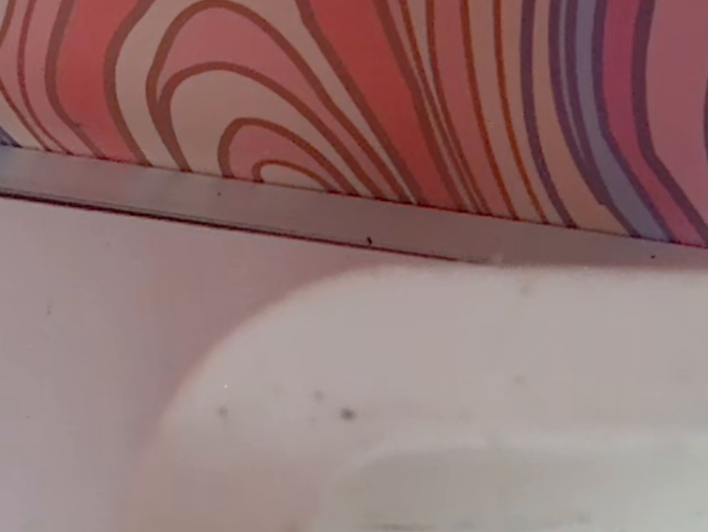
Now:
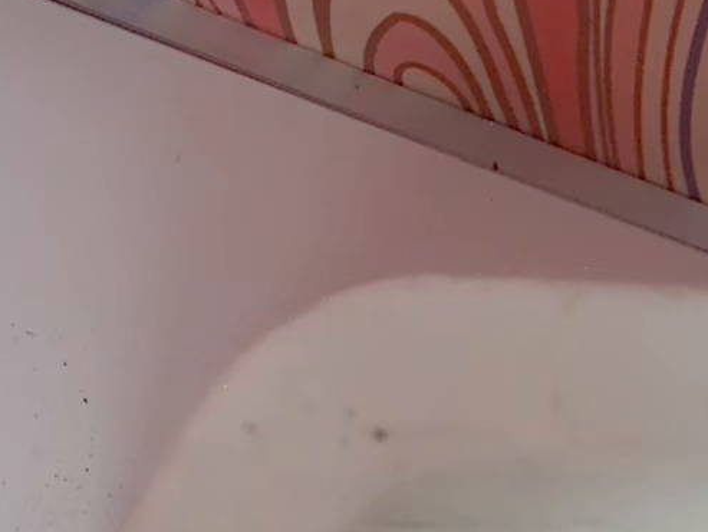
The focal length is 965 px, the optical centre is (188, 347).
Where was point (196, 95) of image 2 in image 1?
[56, 242]
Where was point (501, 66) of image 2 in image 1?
[351, 146]
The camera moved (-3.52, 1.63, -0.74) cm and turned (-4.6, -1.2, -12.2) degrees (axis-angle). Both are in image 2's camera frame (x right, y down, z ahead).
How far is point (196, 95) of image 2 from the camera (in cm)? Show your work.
Match in image 1: (56, 242)
Lens distortion: small, but non-square pixels can throw off triangulation
Depth ≈ 39.4 cm
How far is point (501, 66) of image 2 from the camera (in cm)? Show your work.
Match in image 1: (351, 146)
Lens distortion: small, but non-square pixels can throw off triangulation
Depth ≈ 39.9 cm
